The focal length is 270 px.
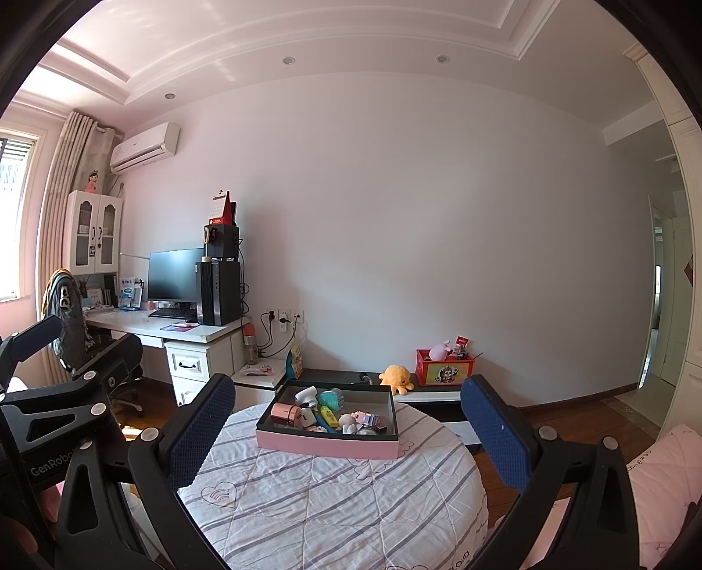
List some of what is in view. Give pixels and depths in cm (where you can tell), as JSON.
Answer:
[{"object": "white desk", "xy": [150, 324], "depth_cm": 136.3}, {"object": "low dark bench", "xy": [347, 377]}, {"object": "orange plush", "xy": [396, 378], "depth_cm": 140.9}, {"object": "red box", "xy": [444, 371], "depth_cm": 146.7}, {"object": "pink tray", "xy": [327, 443], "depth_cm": 46.4}]

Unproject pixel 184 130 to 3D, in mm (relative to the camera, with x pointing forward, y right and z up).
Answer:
(1676, -1390, 1459)

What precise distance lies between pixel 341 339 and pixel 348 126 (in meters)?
1.456

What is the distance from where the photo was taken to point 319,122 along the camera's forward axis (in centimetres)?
159.9

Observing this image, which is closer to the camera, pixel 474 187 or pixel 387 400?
pixel 387 400

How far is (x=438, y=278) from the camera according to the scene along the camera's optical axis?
1636 mm

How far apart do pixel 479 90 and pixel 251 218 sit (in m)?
2.038

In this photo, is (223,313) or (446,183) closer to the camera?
(223,313)

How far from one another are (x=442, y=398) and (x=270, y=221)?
1499 millimetres

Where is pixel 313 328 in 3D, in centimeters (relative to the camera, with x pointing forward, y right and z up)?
(172.2, -20.9, -17.8)

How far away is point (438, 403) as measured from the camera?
4.269 ft

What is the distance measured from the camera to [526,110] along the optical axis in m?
1.434

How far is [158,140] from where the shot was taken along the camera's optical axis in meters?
1.520

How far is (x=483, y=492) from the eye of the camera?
1.107 feet

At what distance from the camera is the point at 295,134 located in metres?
1.621

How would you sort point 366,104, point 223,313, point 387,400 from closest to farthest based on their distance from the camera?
point 387,400 < point 223,313 < point 366,104

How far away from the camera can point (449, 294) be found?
1.638 metres

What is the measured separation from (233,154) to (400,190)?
123.5cm
